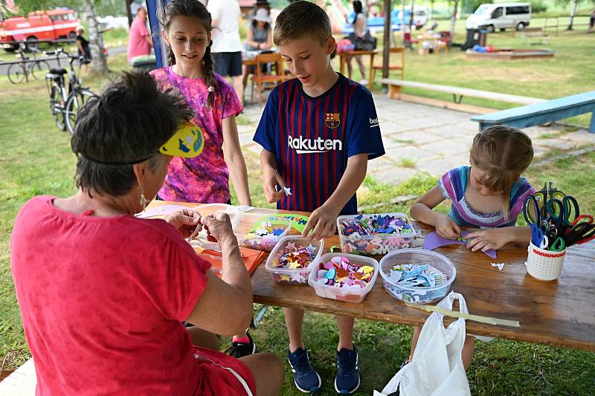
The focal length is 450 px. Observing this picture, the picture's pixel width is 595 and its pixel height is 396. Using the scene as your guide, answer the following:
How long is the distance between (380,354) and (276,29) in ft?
6.11

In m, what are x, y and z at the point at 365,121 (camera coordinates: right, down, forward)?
(0.32, -0.36, 2.10)

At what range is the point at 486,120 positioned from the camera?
183 inches

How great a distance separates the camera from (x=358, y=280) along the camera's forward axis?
150cm

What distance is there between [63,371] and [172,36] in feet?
5.56

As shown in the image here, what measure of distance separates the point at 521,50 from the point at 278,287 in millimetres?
18196

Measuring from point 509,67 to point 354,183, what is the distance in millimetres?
13765

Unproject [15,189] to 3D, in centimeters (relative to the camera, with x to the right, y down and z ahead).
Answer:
(-325, -10, 516)

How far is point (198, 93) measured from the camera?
2416 millimetres

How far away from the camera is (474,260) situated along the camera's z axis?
1.68 meters

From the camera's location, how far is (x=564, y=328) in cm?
129

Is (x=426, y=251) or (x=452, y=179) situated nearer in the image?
(x=426, y=251)

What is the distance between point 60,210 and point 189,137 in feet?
1.35

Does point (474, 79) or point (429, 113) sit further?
point (474, 79)

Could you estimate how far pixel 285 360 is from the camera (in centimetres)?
261

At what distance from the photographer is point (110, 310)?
1.14 m

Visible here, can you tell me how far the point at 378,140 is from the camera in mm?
2133

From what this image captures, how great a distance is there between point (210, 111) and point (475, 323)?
1711mm

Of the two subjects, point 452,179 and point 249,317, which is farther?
point 452,179

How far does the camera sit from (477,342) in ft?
8.71

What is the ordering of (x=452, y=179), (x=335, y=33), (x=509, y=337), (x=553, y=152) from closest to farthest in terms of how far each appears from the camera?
1. (x=509, y=337)
2. (x=452, y=179)
3. (x=553, y=152)
4. (x=335, y=33)

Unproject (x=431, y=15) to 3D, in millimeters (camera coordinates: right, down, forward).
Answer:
(7516, -10201, 25094)

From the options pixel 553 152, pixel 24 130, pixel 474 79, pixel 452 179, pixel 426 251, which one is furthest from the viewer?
pixel 474 79
